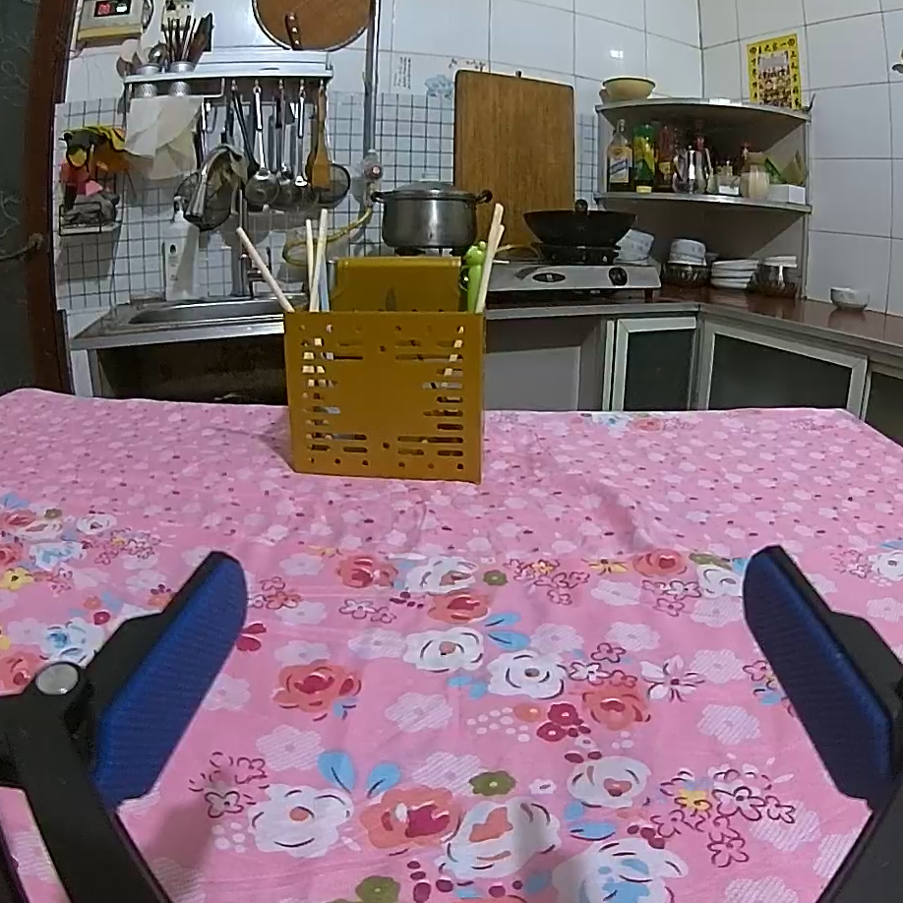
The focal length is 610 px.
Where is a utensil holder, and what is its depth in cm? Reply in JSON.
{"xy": [383, 388], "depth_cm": 44.8}
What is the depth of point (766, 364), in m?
1.411
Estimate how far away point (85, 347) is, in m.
0.977
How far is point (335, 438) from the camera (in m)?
0.458
